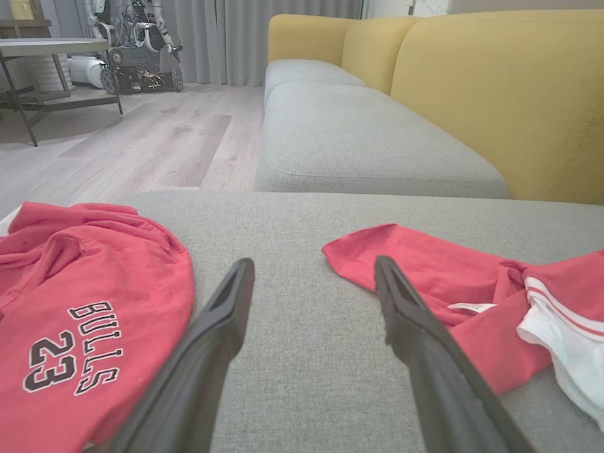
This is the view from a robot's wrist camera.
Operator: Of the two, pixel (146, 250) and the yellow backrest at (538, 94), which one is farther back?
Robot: the yellow backrest at (538, 94)
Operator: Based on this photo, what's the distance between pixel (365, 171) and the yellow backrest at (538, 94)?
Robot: approx. 0.430 m
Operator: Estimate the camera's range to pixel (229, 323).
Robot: approx. 0.077 m
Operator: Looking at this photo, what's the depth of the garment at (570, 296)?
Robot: approx. 0.243 m
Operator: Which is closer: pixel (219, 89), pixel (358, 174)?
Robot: pixel (358, 174)
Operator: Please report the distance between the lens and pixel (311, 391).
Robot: approx. 0.199 m
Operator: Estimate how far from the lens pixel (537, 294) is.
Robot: approx. 0.234 m
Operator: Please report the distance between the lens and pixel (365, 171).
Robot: approx. 0.633 m
